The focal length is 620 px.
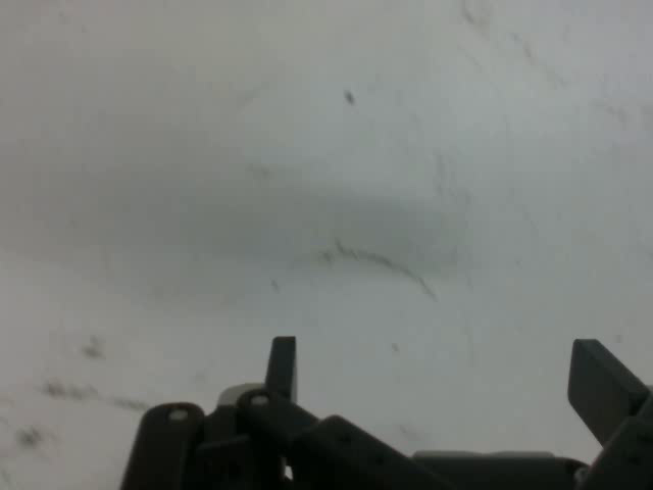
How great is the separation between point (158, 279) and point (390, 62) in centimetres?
14.7

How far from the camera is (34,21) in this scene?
0.287 meters

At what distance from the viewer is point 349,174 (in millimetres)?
286

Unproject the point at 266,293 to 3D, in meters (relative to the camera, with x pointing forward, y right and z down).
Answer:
(0.280, -0.027, 0.022)

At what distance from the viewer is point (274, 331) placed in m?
0.279

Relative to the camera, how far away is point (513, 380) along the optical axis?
0.282 m

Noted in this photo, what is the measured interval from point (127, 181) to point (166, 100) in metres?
0.042

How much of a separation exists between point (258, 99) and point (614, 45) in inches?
6.74

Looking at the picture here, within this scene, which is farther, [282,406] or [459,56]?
[459,56]

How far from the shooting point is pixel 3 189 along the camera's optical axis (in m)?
0.280

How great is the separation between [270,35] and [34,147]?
0.392ft

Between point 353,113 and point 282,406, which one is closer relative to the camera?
point 282,406

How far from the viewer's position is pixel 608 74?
0.969 feet

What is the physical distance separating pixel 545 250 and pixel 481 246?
1.17 inches

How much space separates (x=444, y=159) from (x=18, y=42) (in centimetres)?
20.4

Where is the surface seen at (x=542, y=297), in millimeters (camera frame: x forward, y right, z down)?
(285, 99, 25)

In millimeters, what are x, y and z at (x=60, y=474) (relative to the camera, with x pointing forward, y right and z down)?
(271, -116, 100)

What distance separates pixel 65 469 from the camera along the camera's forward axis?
27.1 cm

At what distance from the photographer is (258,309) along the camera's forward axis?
28.0cm

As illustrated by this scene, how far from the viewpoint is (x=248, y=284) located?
0.280 metres

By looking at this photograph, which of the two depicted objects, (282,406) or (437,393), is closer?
(282,406)
